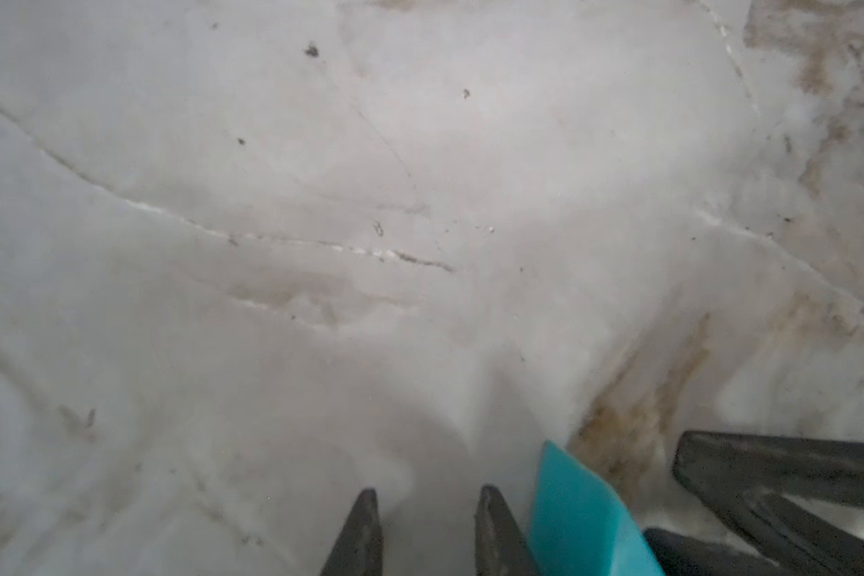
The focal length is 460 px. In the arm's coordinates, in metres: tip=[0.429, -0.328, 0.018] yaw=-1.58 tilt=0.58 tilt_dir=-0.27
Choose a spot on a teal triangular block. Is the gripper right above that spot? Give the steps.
Teal triangular block: pixel (581, 541)
Where the gripper would land: (426, 505)
Gap right in the image ≈ 0.025 m
Gap up in the image ≈ 0.001 m
Image right, in the arm's axes = (cos(yaw), sin(yaw)) = (cos(-1.58), sin(-1.58)) = (-0.009, -1.000)
Image up, in the arm's axes = (-sin(yaw), cos(yaw)) = (1.000, -0.009)
Move = gap right × image right + gap up × image up = 0.025 × (-0.009, -1.000) + 0.001 × (1.000, -0.009) = (0.001, -0.025) m
Target = tip + move = (0.429, -0.328) + (0.001, -0.025) = (0.430, -0.353) m
Length of the move = √(0.001² + (-0.025)²) = 0.025 m
Lined up (within 0.02 m)? 0.025 ≥ 0.02, so no
